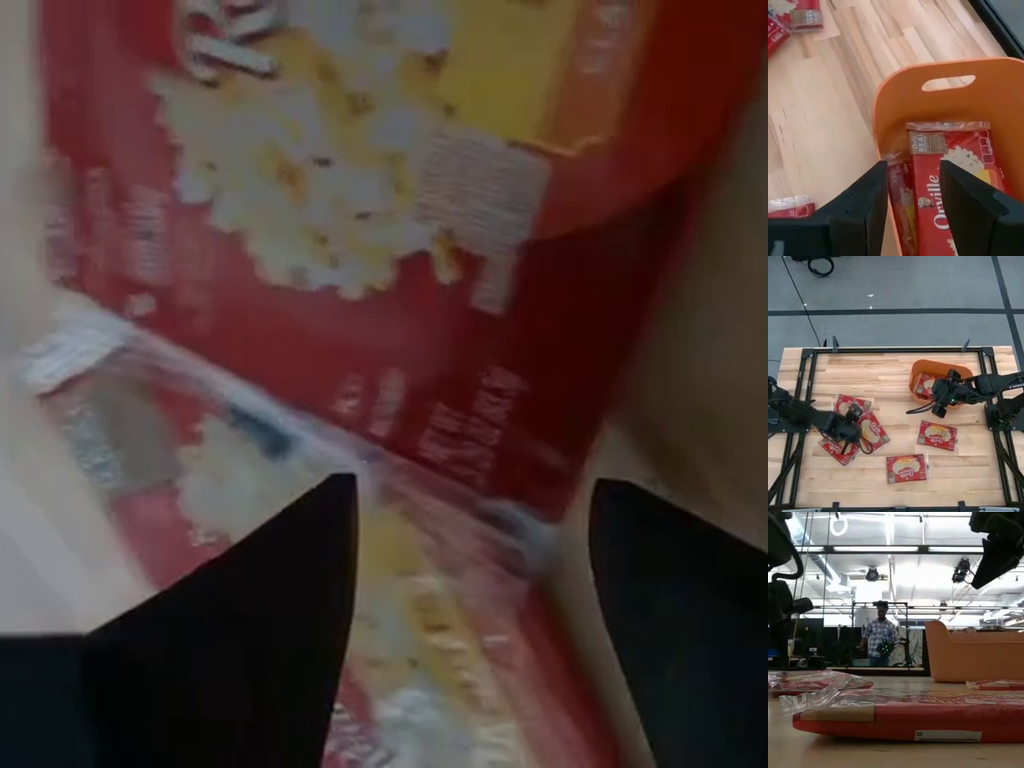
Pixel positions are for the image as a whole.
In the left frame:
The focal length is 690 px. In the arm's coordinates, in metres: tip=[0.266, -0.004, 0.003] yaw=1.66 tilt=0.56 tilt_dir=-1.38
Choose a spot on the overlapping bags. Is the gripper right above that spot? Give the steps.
Overlapping bags: pixel (374, 365)
Where the gripper would land: (486, 510)
Error right in the picture ≈ -0.014 m
Error up in the picture ≈ 0.025 m
Picture right, in the arm's axes = (cos(yaw), sin(yaw)) = (cos(1.66), sin(1.66)) = (-0.089, 0.996)
Picture up, in the arm's axes = (-sin(yaw), cos(yaw)) = (-0.996, -0.089)
Move = error right * picture right + error up * picture up = -0.014 * (-0.089, 0.996) + 0.025 * (-0.996, -0.089) = (-0.024, -0.016) m
Goal = tip + move = (0.266, -0.004) + (-0.024, -0.016) = (0.242, -0.020) m
Length of the move = sqrt((-0.024)^2 + (-0.016)^2) = 0.029 m
Lined up (within 0.02 m)? 0.029 >= 0.02, so no
